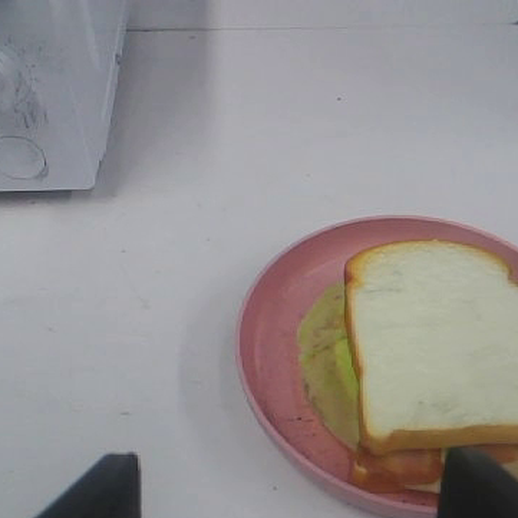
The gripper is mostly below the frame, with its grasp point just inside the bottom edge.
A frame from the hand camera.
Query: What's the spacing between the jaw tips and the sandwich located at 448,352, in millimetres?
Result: 267
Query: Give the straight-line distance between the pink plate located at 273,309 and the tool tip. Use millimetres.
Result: 324
